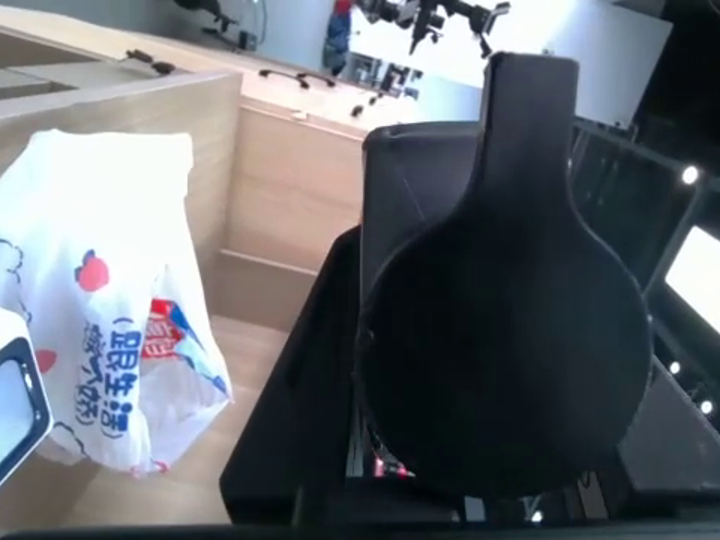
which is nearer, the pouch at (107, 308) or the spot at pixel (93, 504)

the pouch at (107, 308)

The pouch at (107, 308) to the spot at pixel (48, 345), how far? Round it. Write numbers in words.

five centimetres

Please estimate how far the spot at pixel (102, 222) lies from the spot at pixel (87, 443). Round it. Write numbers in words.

nineteen centimetres

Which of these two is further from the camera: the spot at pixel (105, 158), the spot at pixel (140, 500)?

the spot at pixel (140, 500)

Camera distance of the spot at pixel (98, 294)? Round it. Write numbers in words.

thirty-eight centimetres

